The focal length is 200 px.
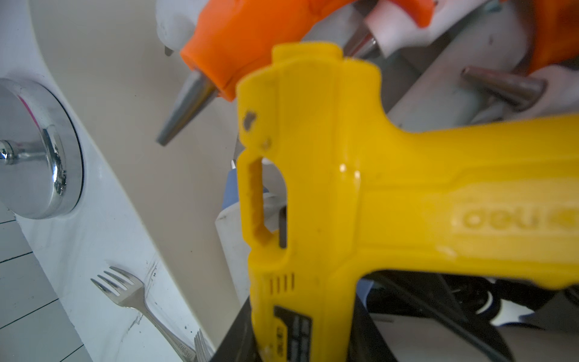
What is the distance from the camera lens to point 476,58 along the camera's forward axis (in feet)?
0.235

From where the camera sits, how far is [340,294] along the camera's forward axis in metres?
0.058

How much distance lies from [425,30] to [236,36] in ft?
0.204

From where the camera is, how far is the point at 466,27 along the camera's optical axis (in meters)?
0.073

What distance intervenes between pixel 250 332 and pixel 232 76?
0.261 ft

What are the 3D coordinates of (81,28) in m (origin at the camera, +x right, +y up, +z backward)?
(-0.110, 0.072, -0.102)

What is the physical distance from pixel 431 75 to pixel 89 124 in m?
0.154

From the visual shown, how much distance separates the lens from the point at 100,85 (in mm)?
107

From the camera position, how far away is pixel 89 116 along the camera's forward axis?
3.93 inches

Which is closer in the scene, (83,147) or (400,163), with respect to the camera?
(400,163)

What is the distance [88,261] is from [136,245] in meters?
0.092

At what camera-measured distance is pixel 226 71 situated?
2.67 inches

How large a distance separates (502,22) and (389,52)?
0.038 metres

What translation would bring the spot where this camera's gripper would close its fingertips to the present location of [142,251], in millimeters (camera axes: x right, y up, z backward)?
(-169, -20, -124)

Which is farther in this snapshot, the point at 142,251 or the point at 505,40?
the point at 142,251

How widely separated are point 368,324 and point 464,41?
9.7 centimetres

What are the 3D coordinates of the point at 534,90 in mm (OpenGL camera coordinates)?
(71, 26, -61)

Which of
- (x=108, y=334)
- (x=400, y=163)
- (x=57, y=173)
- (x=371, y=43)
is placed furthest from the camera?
(x=108, y=334)

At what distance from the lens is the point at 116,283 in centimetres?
23.5

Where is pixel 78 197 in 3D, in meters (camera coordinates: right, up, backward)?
(-0.252, -0.017, -0.232)

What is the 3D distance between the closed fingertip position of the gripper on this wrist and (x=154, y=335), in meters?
0.256

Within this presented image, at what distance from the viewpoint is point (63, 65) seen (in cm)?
9.7

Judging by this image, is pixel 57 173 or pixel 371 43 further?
pixel 57 173

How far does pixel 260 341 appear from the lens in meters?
0.063

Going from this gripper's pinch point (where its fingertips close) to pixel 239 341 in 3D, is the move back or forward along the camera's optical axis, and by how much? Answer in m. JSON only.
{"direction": "back", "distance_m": 0.035}

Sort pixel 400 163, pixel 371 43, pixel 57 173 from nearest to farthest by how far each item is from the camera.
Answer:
1. pixel 400 163
2. pixel 371 43
3. pixel 57 173

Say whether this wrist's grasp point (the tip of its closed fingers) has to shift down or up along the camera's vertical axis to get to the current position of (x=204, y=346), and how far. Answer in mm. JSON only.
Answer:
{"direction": "down", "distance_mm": 112}
